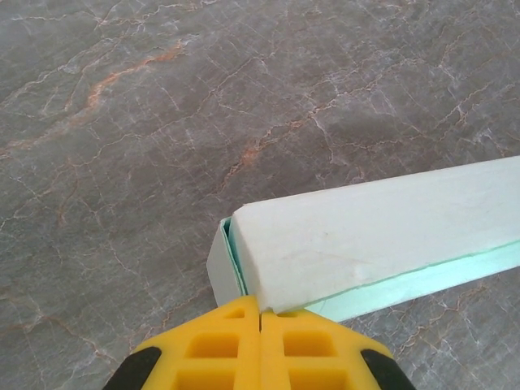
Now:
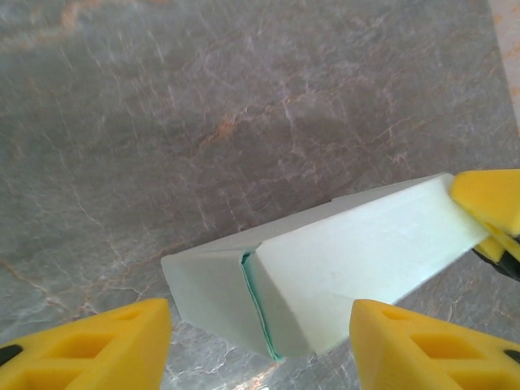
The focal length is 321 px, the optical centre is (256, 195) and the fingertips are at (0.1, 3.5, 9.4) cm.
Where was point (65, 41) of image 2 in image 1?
[92, 118]
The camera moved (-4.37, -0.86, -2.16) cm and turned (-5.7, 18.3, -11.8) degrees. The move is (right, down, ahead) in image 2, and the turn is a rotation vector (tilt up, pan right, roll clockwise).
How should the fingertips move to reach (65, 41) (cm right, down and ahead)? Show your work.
Match in image 1: (92, 118)
Lens distortion: small
Corrected for the turn = (92, 118) rotated by (5.7, -18.3, 11.8) degrees = (-48, 3)
Shift in x = -48 - 65 = -113 px
Pixels from centre = -48 - 256 = -304 px
Depth = (focal length * move right - pixels from centre * move ahead) / shift = (321 * (-4.37) - (-304) * (-2.16)) / (-113) = (-1402.77 - 656.64) / (-113) = -2059.41 / (-113) = 18.2 cm
Right of the camera ~ -11.0 cm
Down from the camera ~ -8.9 cm
Offset = (right, down, depth) - fingertips = (-11.0, -8.9, 18.2) - (0.1, 3.5, 9.4) = (-11.1, -12.4, 8.8) cm
Between the fingers? no
